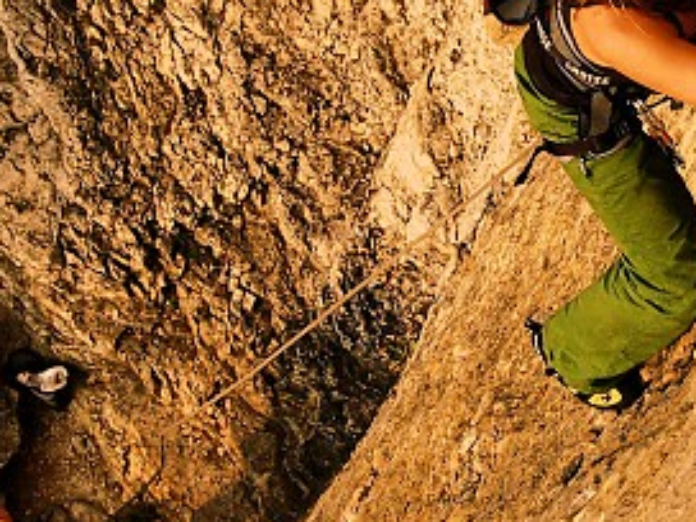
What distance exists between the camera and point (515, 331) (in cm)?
555

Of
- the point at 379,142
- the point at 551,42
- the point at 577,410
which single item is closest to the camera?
the point at 551,42

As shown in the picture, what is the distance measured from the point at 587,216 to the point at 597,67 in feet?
5.83

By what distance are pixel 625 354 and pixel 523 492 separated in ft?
2.31

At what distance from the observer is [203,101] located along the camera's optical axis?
9067 millimetres

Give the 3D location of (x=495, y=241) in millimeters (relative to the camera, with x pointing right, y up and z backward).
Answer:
(705, 92, -6551)

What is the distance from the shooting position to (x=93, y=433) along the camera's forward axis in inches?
403

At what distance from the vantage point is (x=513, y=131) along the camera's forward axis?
23.5 ft

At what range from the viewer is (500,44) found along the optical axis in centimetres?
744

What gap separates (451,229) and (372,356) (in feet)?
4.20

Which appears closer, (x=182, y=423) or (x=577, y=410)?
(x=577, y=410)

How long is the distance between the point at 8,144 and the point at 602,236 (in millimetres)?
5210

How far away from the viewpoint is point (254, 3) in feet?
28.9

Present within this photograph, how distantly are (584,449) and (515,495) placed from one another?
384 millimetres

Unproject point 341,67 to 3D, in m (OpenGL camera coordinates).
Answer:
(-0.03, 1.23, -8.78)

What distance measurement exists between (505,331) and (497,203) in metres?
1.70

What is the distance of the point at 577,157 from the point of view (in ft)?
13.5

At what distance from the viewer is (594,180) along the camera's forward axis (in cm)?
410

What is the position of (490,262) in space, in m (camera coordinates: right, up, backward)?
(0.67, -0.01, -6.44)

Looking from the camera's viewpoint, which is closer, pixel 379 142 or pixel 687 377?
pixel 687 377

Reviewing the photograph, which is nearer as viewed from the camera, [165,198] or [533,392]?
[533,392]

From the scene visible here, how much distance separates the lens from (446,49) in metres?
8.06

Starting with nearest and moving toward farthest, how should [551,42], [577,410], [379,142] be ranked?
[551,42]
[577,410]
[379,142]
